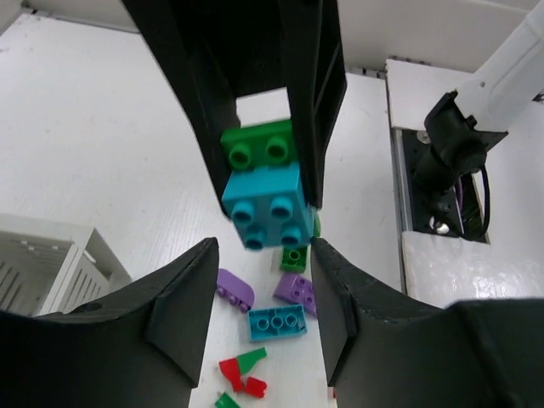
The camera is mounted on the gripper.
Q1. If a depth cutoff kept only the closer of the green brick at pixel x=293, y=258 and the joined teal-and-green brick at pixel x=265, y=144, would the green brick at pixel x=293, y=258 be kept?
[A] no
[B] yes
A1. [A] no

Q2. If y grows downward from the top of the photo, does the joined teal-and-green brick at pixel x=265, y=144 have a smaller y than the green brick at pixel x=293, y=258?
[A] yes
[B] no
A2. [A] yes

Q3. Adding atmospheric haze in post, where far objects fade toward gray, which of the green brick at pixel x=293, y=258 or the joined teal-and-green brick at pixel x=265, y=144 would fade more toward gray?
[A] the joined teal-and-green brick
[B] the green brick
A3. [B] the green brick

